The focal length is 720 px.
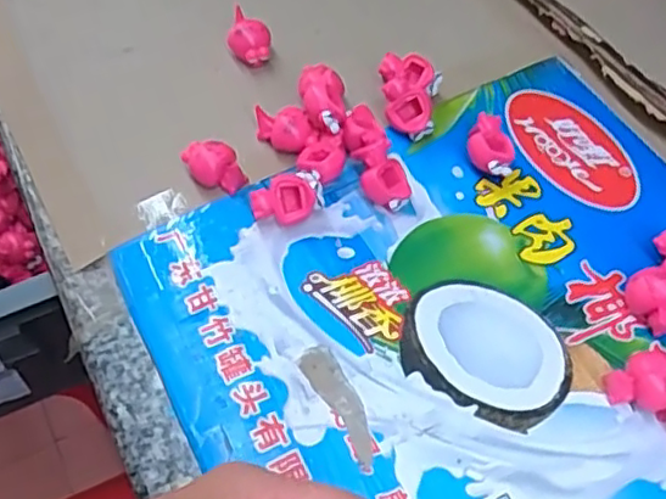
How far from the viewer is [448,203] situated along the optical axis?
39.1cm

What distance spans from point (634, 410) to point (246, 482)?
0.190 m

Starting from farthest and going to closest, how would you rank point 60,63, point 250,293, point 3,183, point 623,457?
point 3,183 > point 60,63 > point 250,293 > point 623,457

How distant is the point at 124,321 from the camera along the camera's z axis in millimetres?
357

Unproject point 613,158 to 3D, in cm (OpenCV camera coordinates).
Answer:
(16.0, -5.2, 41.3)

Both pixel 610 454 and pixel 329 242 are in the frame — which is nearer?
pixel 610 454

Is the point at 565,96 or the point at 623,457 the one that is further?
the point at 565,96

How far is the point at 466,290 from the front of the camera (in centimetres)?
36.2

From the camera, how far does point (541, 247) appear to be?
377 millimetres

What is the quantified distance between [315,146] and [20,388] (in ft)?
0.991

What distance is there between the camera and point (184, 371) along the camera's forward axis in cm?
33.5

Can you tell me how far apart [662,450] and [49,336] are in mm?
383

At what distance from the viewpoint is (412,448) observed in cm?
31.7

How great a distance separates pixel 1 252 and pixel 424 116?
34.3 centimetres

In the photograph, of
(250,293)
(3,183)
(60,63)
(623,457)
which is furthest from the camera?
(3,183)

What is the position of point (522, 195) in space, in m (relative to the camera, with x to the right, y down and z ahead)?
(0.104, -0.030, 0.395)

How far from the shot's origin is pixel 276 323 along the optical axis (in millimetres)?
347

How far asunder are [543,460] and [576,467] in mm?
14

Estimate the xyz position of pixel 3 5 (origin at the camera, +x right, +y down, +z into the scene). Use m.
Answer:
(-0.217, -0.161, 0.468)

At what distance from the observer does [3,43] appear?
1.474 feet

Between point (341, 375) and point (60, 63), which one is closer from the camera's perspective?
point (341, 375)

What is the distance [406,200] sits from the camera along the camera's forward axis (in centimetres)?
38.2

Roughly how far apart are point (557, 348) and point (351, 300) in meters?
0.101
